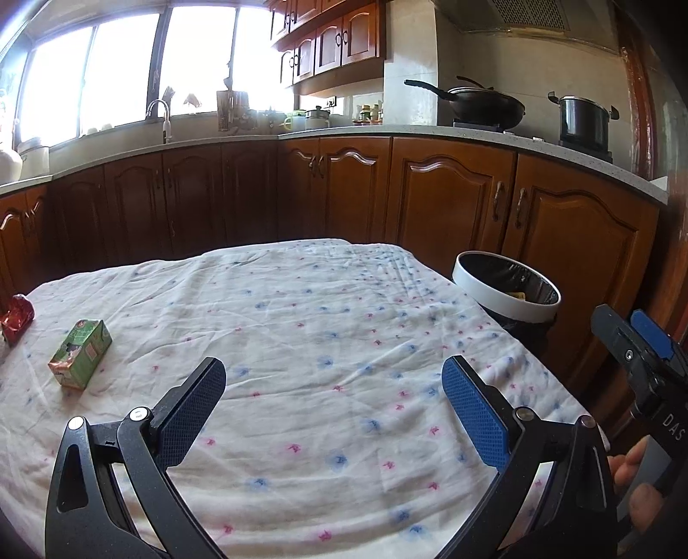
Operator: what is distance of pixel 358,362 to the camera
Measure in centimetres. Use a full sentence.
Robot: Measured from the camera, pixel 358,362 is 24.2 cm away.
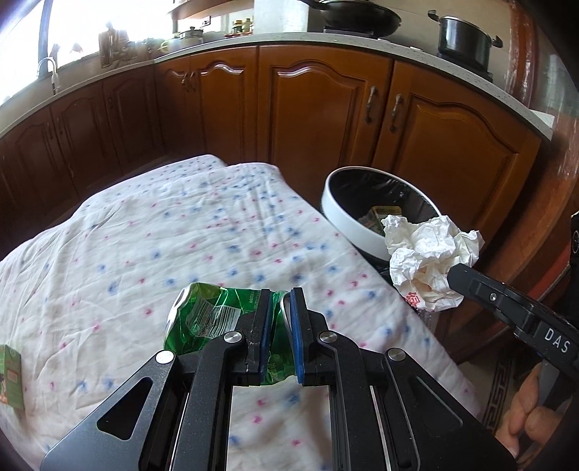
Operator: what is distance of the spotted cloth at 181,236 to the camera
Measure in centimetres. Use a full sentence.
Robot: Measured from the camera, the spotted cloth at 181,236 is 26.4 cm away.
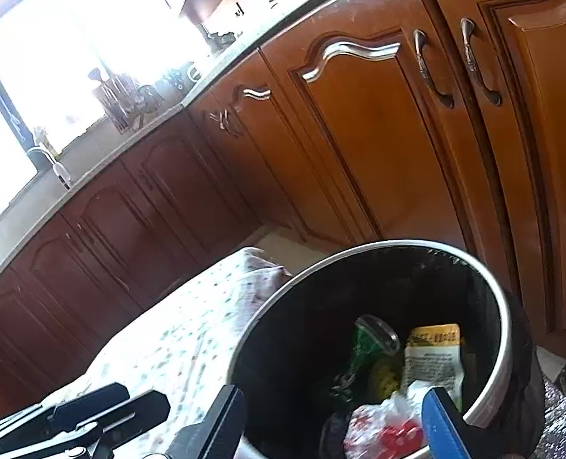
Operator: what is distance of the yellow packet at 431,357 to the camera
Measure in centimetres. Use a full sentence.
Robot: Measured from the camera, the yellow packet at 431,357 is 23.8 cm away.
